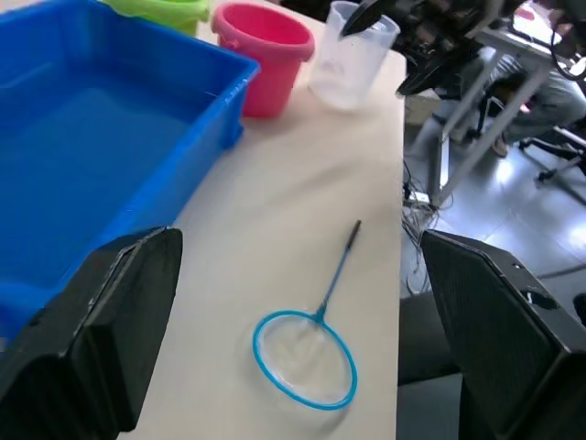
From the lens, pixel (359, 127) is about 0.463m away.
From the lens, pixel (239, 104) is about 0.317m away.
From the lens, pixel (397, 324) is about 0.266m away.
From the lens, pixel (493, 380) is about 0.068m away.
From the lens, pixel (136, 245) is about 0.074m away.
From the lens, pixel (275, 97) is about 0.401m away.
